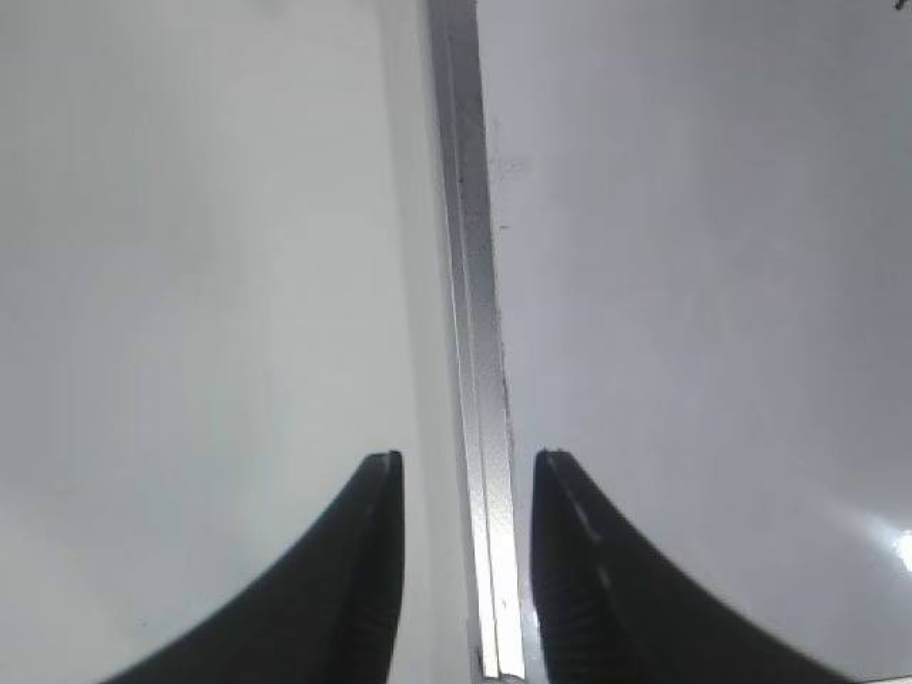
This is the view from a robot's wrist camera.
From the end effector fingertips to the frame rail seen at (478, 358) it is 198 mm.
